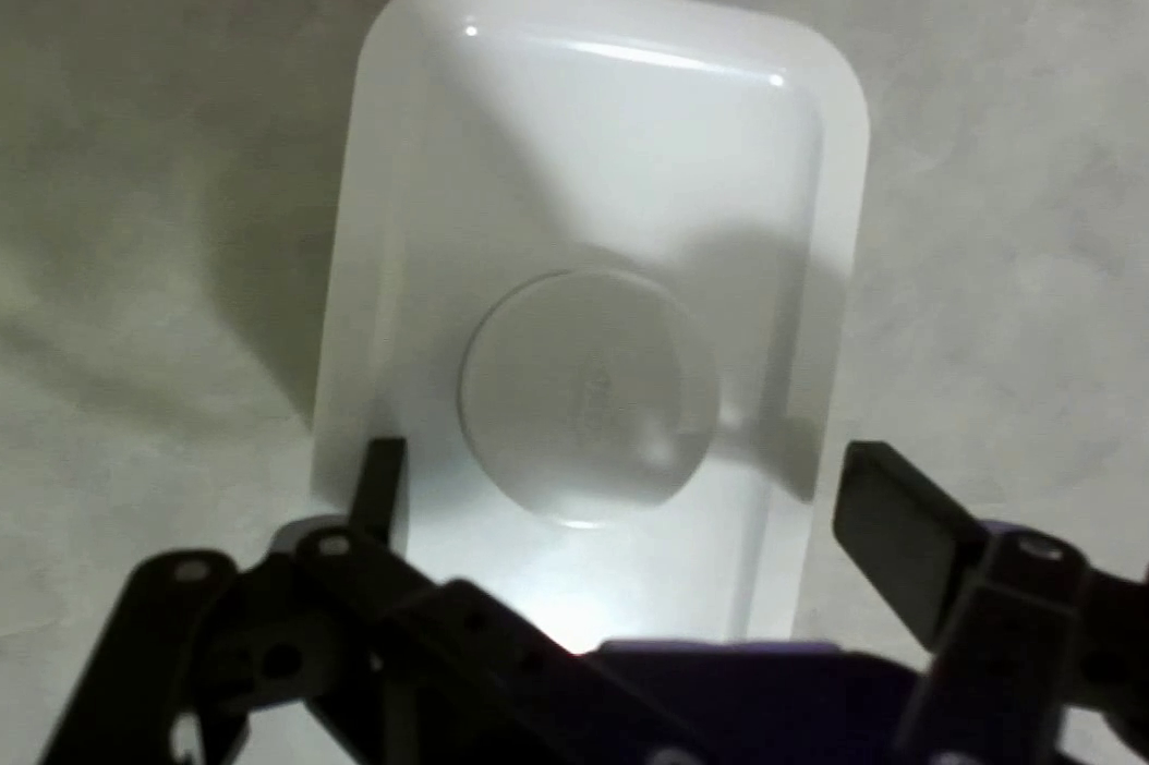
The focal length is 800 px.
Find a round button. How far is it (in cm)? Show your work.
Location: (589, 374)
Endpoints: (466, 434), (711, 355)
Span in the image = sqrt((711 - 466)^2 + (434 - 355)^2) = 257 px
Physical span ≈ 5.5 cm
Distance from the camera = focal length * physical span / span in the image = 800 * 5.5 / 257 = 17.1 cm
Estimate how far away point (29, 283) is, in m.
0.30
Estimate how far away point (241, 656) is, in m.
0.11
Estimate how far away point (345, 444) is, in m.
0.17
